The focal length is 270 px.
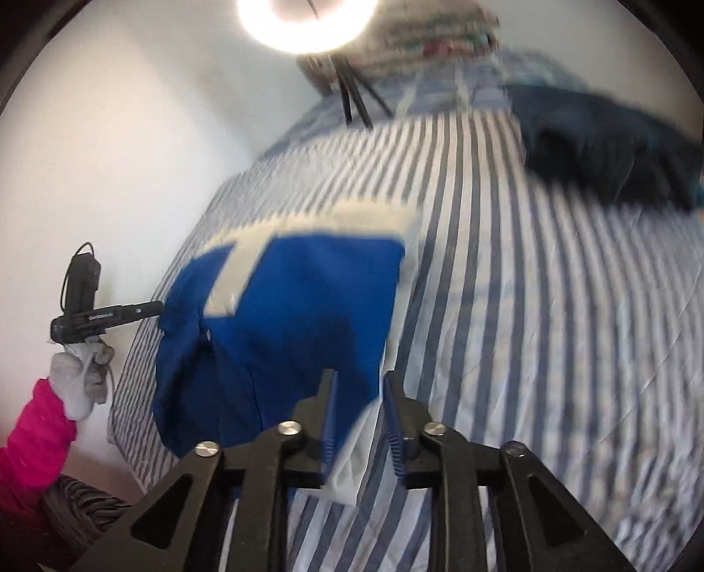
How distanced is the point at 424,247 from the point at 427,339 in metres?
0.095

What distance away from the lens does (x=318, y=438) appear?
0.237 ft

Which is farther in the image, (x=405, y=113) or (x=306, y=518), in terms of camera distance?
(x=405, y=113)

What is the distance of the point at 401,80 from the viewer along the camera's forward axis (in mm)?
669

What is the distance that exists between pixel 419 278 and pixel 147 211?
1.974 ft

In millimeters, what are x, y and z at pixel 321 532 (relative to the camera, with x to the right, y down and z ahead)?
(-24, 169, 144)

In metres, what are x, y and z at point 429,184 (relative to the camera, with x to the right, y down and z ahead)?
(0.092, -0.144, 0.298)

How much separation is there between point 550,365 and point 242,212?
52.8 centimetres

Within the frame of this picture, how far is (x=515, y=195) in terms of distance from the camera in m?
0.235

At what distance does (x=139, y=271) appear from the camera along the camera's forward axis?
0.458 m

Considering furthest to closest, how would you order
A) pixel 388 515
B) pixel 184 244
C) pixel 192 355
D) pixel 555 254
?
1. pixel 184 244
2. pixel 192 355
3. pixel 555 254
4. pixel 388 515

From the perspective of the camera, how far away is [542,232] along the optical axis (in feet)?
0.651

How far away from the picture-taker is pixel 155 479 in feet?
0.761

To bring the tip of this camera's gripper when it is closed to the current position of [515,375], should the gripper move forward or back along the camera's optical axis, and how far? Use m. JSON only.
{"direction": "forward", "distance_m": 0.026}

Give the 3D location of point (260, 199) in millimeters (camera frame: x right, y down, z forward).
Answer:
(-182, -200, 472)

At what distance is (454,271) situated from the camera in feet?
0.723

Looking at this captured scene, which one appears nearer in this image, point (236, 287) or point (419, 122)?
point (236, 287)

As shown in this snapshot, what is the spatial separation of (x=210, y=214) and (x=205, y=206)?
63 mm

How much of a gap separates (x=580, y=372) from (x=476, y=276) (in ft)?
0.380

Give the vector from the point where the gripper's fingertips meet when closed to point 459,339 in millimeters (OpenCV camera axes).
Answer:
(76, -10, 59)

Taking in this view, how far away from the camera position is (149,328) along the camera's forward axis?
1.343ft

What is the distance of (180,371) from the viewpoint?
0.770ft

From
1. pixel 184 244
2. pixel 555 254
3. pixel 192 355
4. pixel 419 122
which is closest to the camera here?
pixel 555 254

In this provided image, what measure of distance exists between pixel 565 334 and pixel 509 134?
12.46 inches

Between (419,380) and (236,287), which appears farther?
(236,287)

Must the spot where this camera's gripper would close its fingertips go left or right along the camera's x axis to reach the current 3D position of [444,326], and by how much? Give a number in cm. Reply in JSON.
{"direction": "right", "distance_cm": 6.8}

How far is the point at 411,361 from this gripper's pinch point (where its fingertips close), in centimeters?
7.9
